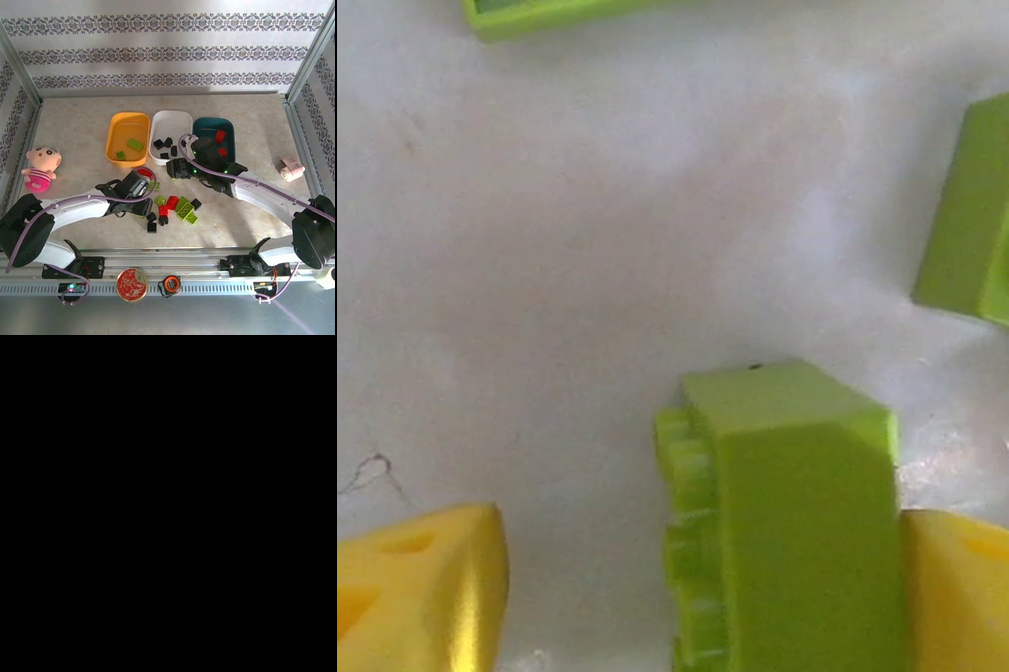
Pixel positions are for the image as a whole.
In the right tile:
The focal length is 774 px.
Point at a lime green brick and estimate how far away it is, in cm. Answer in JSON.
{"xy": [784, 575], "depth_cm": 8.2}
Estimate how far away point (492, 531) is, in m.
0.09
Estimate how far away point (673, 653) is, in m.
0.11
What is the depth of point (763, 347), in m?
0.11
